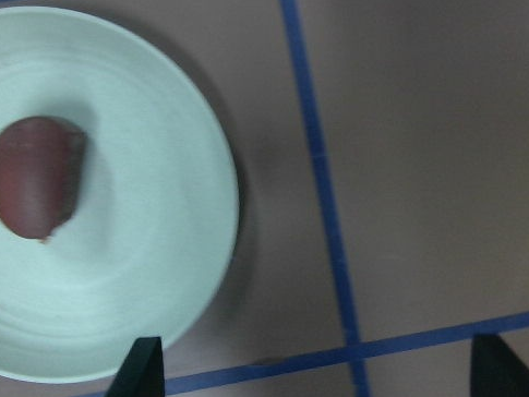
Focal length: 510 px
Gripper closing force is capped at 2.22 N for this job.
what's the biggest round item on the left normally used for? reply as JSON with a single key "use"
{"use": "holding or serving food"}

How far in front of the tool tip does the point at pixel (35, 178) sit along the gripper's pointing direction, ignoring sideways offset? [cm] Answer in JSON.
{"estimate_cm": 9.7}

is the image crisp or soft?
It's fairly soft, with slightly blurry edges.

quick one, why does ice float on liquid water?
Ice is less dense than liquid water because its molecules are spaced further apart when frozen.

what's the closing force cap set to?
2.22 N

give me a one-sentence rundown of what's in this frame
A pale plate with a dark reddish-brown rounded object on it sits on a greyish surface marked with blue lines, with black gripper tips at the bottom edge.

